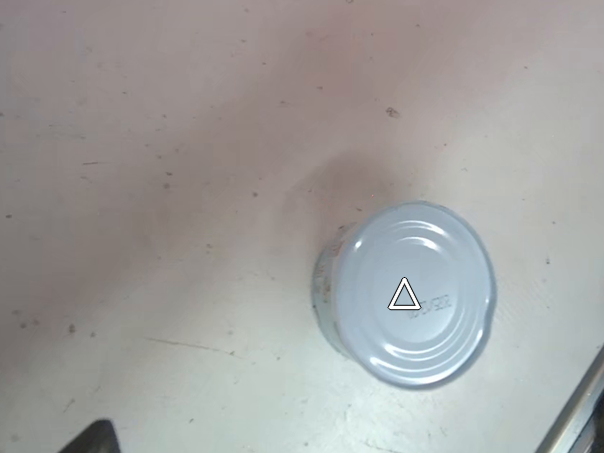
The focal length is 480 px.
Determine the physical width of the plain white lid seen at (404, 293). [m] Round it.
0.07 meters.
